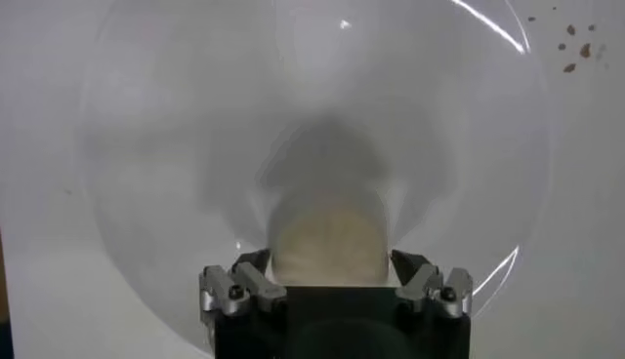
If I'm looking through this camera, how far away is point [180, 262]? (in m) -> 0.235
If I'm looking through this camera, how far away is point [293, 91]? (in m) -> 0.233
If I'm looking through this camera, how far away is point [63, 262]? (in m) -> 0.229
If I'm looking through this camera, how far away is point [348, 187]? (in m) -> 0.252
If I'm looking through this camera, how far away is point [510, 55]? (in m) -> 0.240
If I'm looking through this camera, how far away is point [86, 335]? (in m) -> 0.232
